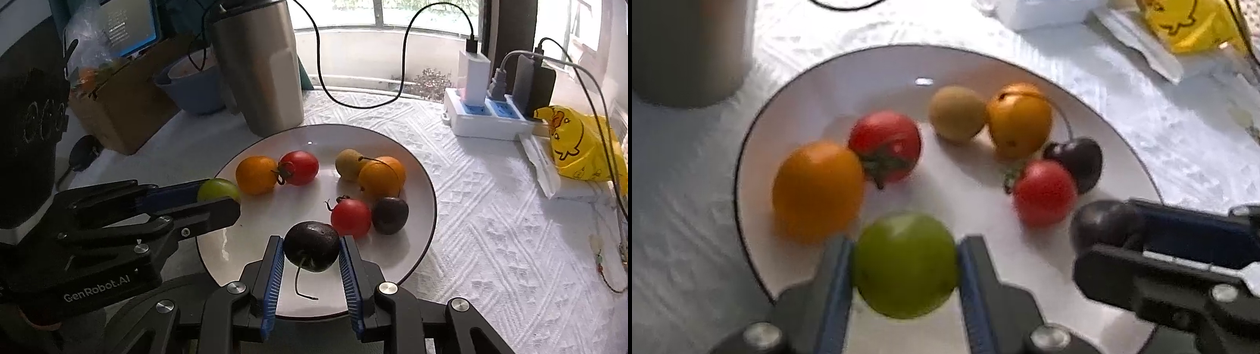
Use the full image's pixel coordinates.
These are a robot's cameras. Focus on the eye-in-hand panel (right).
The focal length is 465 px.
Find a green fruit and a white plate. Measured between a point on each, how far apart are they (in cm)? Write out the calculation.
Green fruit: at (904, 265), depth ~ 10.9 cm
White plate: at (1122, 150), depth ~ 20.8 cm
Offset in the image plane ~ 10.9 cm
Depth offset = 20.8 - 10.9 = 9.9 cm
Distance = sqrt(offset in the image plane**2 + depth offset**2) = sqrt(10.9**2 + 9.9**2) = 14.7 cm
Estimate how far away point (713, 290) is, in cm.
15.1
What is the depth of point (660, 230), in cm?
16.2
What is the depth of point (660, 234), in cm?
16.1
